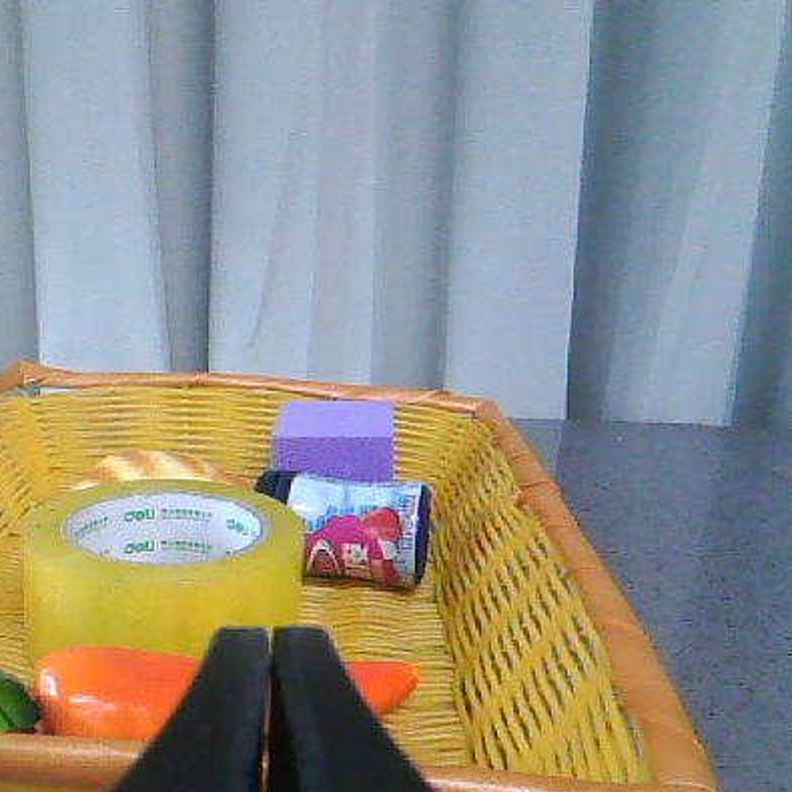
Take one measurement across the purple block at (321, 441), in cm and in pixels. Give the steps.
Actual span: about 5.7 cm
Edges: (273, 441), (393, 441)
Apparent span = 393 - 273 = 120 px
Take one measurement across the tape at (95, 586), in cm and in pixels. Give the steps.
Actual span: about 10.1 cm
Edges: (24, 574), (300, 561)
Apparent span = sqrt((300 - 24)^2 + (574 - 561)^2) = 276 px
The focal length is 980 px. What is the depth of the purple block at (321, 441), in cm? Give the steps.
Distance from the camera = focal length * actual span / apparent span = 980 * 5.7 / 120 = 46.5 cm
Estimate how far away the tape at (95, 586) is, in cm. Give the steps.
Distance from the camera = focal length * actual span / apparent span = 980 * 10.1 / 276 = 35.9 cm
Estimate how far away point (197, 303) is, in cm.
74.1
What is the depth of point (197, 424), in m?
0.562
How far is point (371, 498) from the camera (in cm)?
43.2
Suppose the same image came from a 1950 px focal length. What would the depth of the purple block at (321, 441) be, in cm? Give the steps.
Distance from the camera = focal length * actual span / apparent span = 1950 * 5.7 / 120 = 92.6 cm
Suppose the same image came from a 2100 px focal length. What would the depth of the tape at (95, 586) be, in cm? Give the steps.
Distance from the camera = focal length * actual span / apparent span = 2100 * 10.1 / 276 = 76.8 cm
